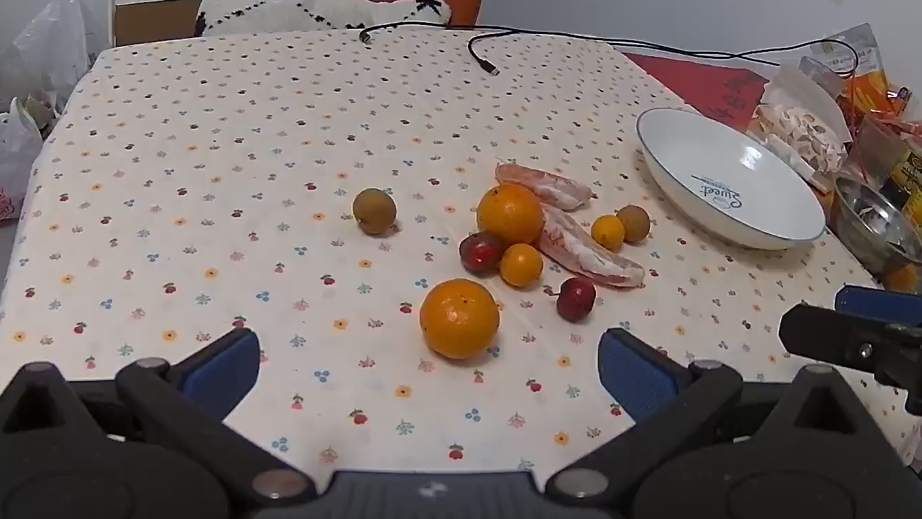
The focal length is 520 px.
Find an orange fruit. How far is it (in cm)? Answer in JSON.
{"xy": [461, 318], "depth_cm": 24.0}
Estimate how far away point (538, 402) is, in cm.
24.1
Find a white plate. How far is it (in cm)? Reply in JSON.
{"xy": [722, 181], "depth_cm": 45.6}
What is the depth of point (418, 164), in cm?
39.0
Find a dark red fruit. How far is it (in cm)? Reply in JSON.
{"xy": [576, 299], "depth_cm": 27.9}
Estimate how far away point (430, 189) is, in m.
0.37
